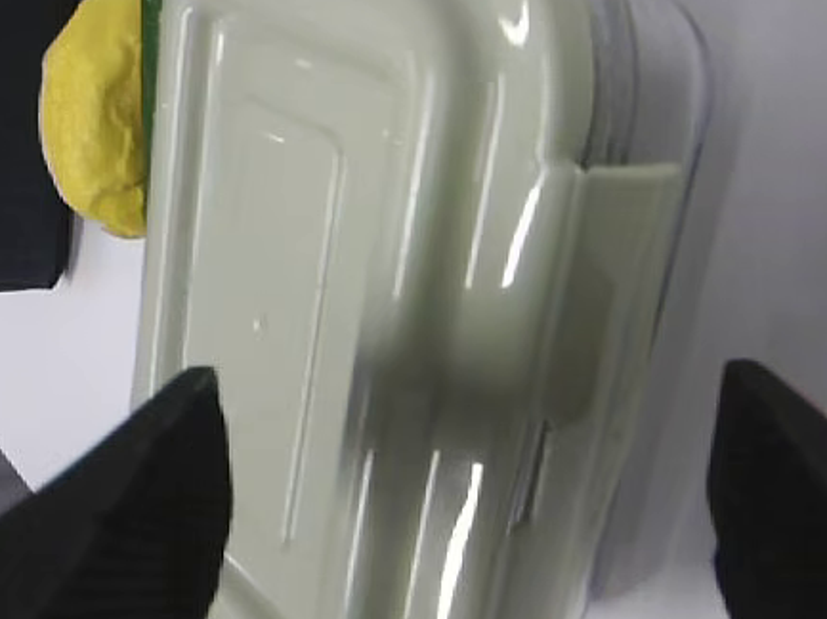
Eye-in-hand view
<question>how far till the fingertips are even with the lemon seen at x=96, y=132
In cm, please. Tell me briefly.</question>
<answer>13.1 centimetres or so.</answer>
<question>am I lined up on the lemon seen at x=96, y=132 to within 4 centimetres
Write 1 for yes and 0 for no.</question>
<answer>0</answer>
